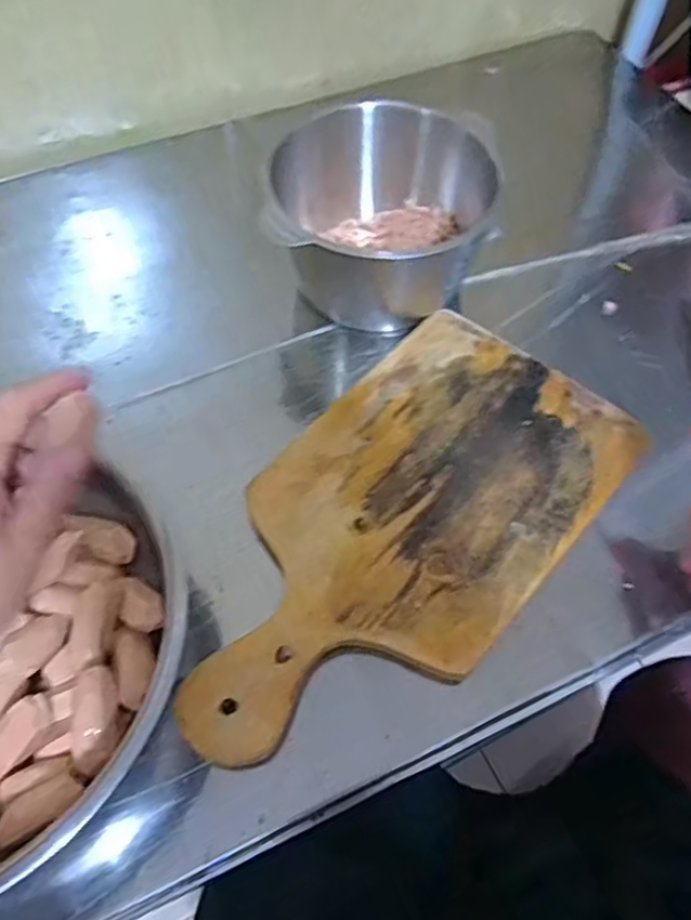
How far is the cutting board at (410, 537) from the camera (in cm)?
44.8
